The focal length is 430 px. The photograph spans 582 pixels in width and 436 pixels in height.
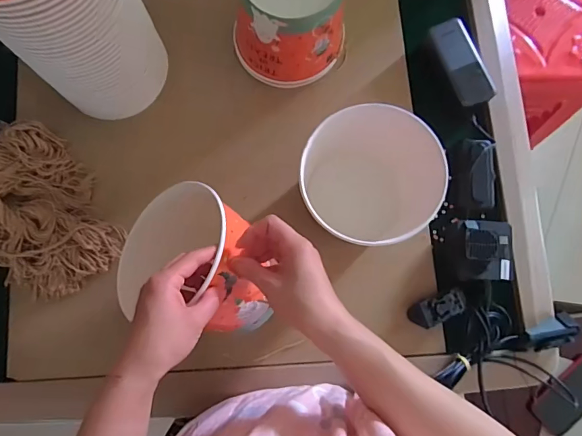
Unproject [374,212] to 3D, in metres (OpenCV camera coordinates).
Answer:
(0.120, -0.008, 0.629)

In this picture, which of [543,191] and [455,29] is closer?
[455,29]

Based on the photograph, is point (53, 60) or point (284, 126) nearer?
point (53, 60)

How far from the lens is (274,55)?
573 mm

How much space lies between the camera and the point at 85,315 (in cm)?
61.8

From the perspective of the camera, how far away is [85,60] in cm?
48.5

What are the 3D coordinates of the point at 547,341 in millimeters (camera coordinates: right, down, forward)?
(325, 158, 569)

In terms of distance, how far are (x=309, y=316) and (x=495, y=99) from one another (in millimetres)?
471

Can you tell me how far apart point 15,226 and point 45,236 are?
38mm

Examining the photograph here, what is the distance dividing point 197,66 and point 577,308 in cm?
97.1

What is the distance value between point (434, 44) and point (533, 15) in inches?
15.19

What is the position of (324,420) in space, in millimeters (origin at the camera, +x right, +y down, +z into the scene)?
(31, 189, 405)

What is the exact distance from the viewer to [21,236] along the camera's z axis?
1.771 ft

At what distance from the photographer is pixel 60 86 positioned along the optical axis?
20.23 inches

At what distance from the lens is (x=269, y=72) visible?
614mm

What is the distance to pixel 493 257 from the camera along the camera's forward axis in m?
0.569

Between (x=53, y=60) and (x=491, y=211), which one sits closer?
(x=53, y=60)

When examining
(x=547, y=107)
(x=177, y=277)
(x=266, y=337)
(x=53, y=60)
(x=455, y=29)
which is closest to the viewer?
(x=177, y=277)

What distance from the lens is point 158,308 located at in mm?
351

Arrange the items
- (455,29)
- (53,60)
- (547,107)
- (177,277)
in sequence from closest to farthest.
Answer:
(177,277) < (53,60) < (455,29) < (547,107)

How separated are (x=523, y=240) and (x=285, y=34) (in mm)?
428

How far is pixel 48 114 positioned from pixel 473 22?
68.9cm

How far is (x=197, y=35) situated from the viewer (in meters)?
0.622
